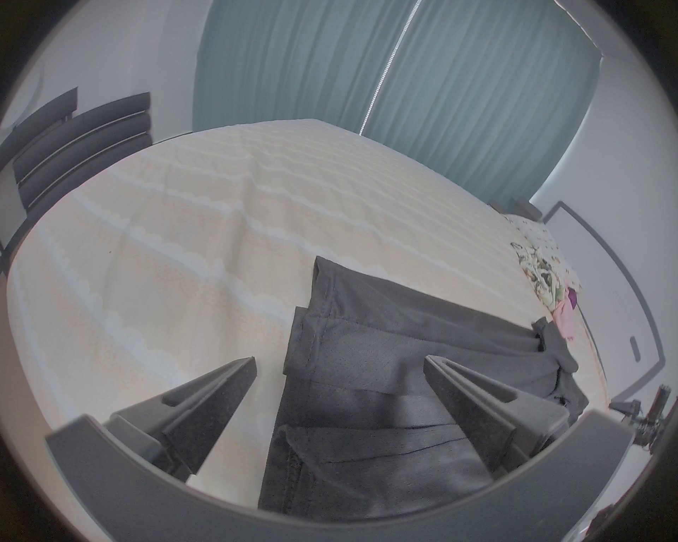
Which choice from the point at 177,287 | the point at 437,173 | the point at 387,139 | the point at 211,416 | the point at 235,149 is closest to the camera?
the point at 211,416

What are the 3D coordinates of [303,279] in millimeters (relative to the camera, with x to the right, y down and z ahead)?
(-30, 8, 158)

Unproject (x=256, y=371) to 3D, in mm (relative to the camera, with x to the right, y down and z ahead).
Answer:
(-48, 60, 96)

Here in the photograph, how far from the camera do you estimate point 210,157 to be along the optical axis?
0.852ft

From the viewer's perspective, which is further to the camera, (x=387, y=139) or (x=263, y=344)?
(x=387, y=139)

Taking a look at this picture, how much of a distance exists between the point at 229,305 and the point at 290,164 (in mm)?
297

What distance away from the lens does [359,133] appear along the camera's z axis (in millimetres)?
1232

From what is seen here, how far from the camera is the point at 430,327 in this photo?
0.149 metres

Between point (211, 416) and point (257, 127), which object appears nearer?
point (211, 416)

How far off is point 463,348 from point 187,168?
0.440m

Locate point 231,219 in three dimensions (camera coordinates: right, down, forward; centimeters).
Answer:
(-11.1, -5.4, 17.2)

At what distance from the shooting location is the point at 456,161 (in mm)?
1209

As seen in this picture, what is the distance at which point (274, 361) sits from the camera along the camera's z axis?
0.354ft

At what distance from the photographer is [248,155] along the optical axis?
0.961ft

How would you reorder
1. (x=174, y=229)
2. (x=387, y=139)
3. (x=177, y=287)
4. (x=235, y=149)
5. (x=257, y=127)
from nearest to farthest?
(x=177, y=287), (x=174, y=229), (x=235, y=149), (x=257, y=127), (x=387, y=139)

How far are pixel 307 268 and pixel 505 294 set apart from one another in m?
0.375

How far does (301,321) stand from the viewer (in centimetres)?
12.1

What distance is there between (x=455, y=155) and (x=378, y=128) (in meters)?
0.660

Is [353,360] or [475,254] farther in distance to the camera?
[475,254]

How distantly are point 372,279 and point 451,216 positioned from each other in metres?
0.423

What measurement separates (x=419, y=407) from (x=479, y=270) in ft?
0.978

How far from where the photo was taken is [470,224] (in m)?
0.471

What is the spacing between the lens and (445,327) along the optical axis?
15.5 cm
